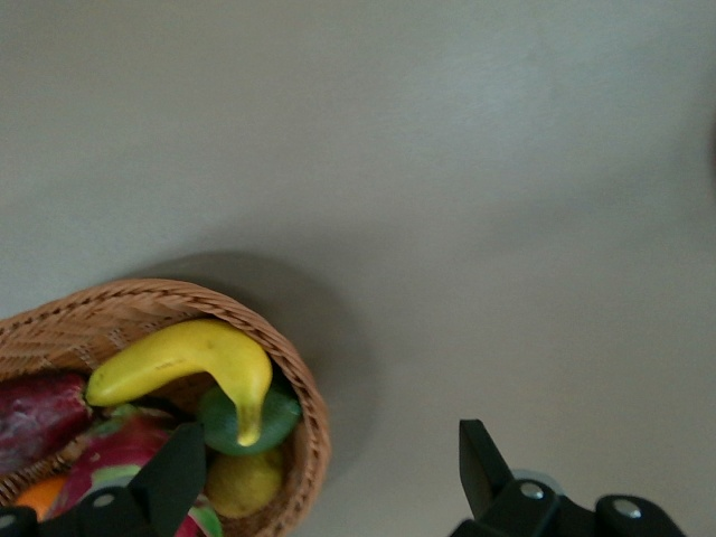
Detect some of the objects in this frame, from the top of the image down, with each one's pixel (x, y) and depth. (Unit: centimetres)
1. brown wicker basket: [81, 330], 32.2 cm
2. yellow banana: [239, 366], 28.3 cm
3. green avocado: [281, 408], 30.4 cm
4. dark red eggplant: [40, 414], 31.2 cm
5. red dragon fruit: [116, 449], 29.1 cm
6. orange fruit: [40, 496], 30.6 cm

